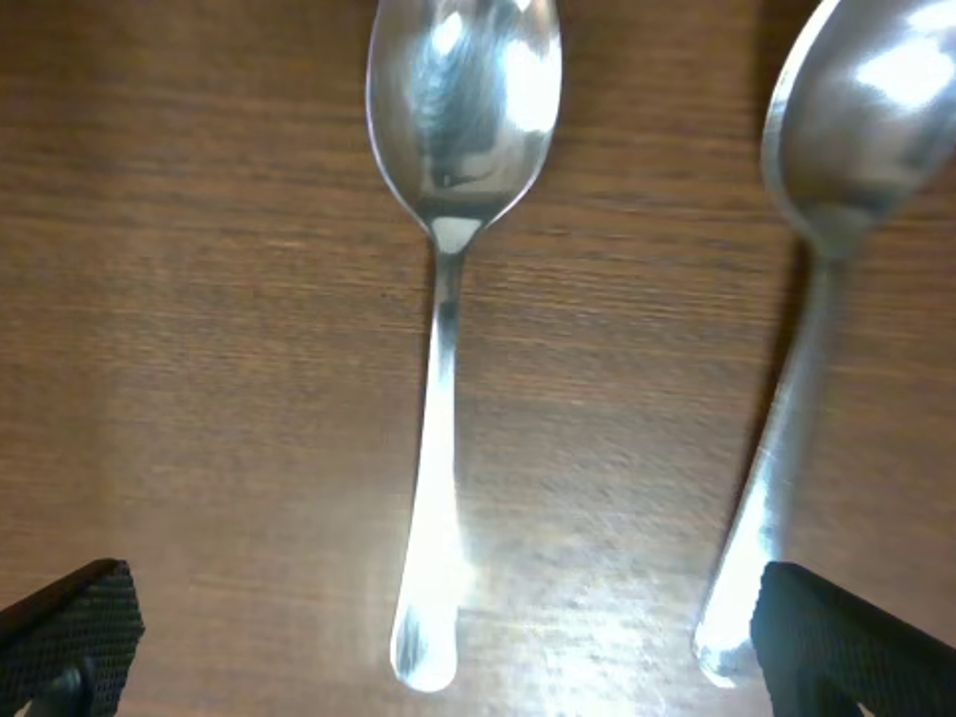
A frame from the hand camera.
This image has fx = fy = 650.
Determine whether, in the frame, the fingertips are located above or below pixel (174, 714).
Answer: Above.
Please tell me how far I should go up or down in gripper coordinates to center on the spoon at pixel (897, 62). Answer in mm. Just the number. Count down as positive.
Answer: -71
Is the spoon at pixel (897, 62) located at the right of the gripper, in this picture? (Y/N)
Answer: Y.
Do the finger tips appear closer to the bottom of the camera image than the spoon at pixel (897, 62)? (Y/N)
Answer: Y.
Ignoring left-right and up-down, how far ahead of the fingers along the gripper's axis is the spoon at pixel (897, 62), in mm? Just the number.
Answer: 68
